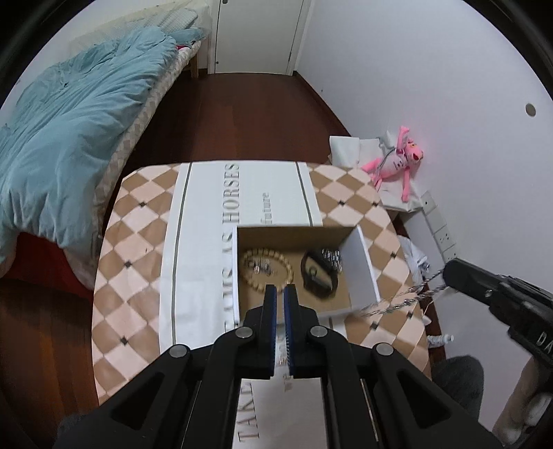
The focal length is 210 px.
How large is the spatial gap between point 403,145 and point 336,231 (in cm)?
73.9

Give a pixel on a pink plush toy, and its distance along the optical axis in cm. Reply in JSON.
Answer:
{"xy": [397, 162], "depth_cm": 77.7}

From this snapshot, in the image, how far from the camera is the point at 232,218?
0.352m

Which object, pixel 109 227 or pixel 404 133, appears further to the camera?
pixel 404 133

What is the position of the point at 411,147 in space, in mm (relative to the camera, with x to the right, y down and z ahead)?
(557, -362, 701)

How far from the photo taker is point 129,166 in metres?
0.932

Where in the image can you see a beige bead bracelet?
(289,268)

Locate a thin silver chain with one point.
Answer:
(401, 304)

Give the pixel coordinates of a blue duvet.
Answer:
(69, 131)

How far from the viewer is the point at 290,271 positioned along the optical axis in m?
0.314

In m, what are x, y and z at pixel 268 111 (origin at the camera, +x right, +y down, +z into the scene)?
(-0.073, -0.916, 1.381)

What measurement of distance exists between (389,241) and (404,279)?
3.23 inches

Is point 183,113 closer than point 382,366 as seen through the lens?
No

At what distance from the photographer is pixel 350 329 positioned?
28.9 centimetres

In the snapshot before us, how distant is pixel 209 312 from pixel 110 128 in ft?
1.534

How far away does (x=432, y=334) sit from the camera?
68.6cm

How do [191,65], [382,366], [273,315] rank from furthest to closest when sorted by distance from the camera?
[191,65] → [273,315] → [382,366]

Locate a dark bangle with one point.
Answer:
(320, 276)

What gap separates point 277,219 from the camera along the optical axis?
0.366 meters

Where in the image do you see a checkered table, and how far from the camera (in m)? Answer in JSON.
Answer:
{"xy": [138, 225], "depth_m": 0.314}

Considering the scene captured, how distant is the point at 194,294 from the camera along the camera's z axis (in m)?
0.279

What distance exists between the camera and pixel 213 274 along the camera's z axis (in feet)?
0.983

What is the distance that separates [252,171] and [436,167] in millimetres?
762
